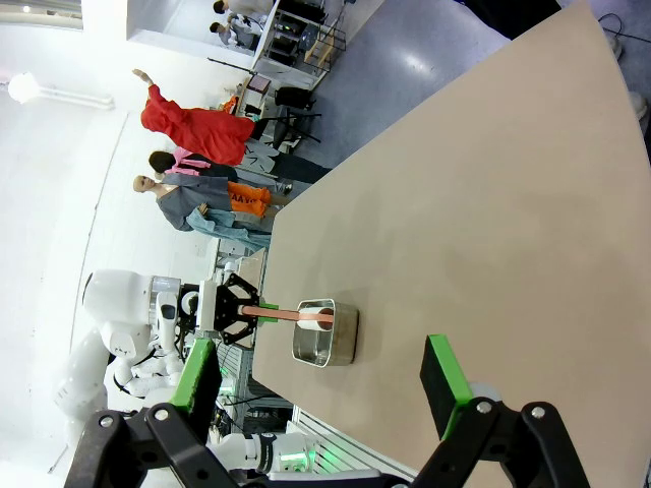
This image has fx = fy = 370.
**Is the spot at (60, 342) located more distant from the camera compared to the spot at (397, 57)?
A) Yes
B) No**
A

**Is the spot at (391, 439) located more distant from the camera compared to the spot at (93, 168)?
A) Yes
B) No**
B

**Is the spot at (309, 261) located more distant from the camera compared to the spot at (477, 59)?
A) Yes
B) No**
B

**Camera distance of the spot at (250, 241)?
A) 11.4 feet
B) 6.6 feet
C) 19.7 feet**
A

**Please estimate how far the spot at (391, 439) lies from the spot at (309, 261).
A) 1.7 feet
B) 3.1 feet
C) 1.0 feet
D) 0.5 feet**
A

